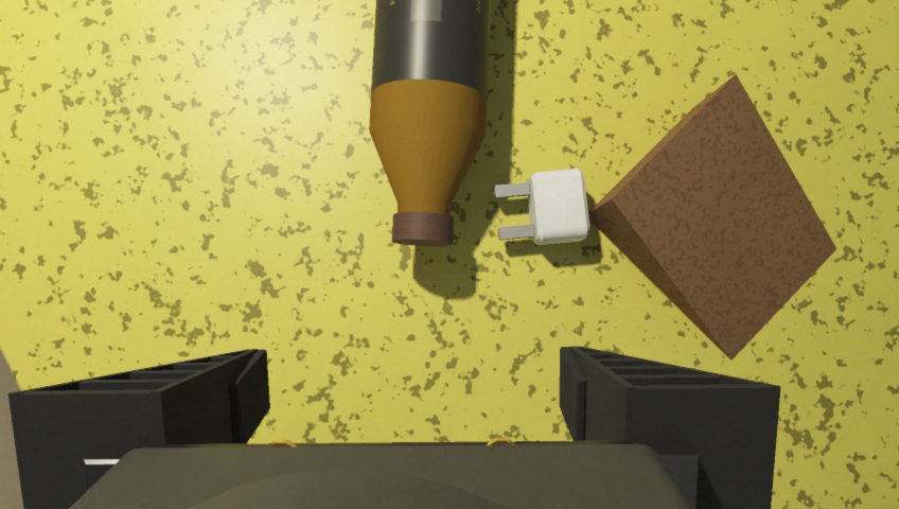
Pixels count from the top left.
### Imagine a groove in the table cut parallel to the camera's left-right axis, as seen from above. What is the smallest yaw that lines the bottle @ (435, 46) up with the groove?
88 degrees.

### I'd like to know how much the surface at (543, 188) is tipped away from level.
2 degrees.

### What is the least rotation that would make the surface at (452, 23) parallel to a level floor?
19 degrees.

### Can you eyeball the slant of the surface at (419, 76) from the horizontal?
9 degrees.

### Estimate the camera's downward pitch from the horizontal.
84 degrees.

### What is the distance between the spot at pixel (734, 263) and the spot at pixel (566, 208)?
3.6 in.

